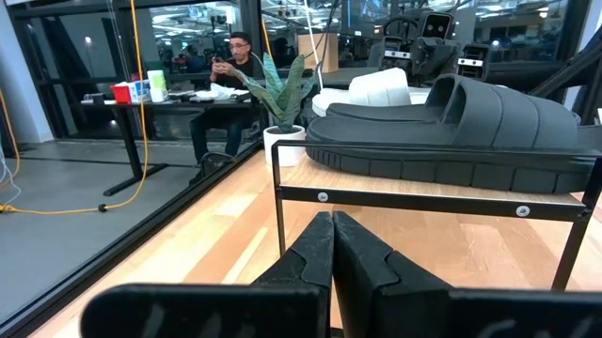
Q: What's the distance from my viewpoint to the spot at (73, 230)? A rough figure will do.
A: 221 centimetres
Q: Which has the larger depth value, the spot at (37, 105) or the spot at (128, 115)?
A: the spot at (37, 105)
Q: Who's farther from the camera here, the spot at (86, 209) or the spot at (550, 161)?
A: the spot at (86, 209)
Q: what depth is the spot at (174, 145) at
A rough figure will do.
A: 388 centimetres
Q: Find the distance between the spot at (154, 135) and the camera. A rough figure will do.
A: 379 centimetres
